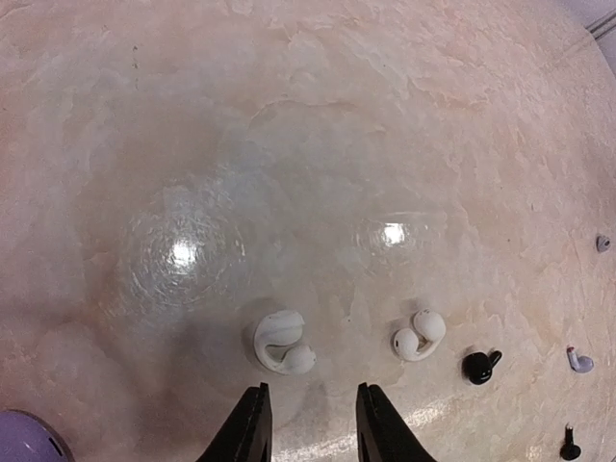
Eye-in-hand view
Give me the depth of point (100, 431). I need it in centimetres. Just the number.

10.6

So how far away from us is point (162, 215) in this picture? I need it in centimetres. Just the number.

13.6

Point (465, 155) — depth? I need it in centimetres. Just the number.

20.3

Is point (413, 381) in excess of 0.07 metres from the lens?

yes

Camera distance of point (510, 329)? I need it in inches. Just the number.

7.3

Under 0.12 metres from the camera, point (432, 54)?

no

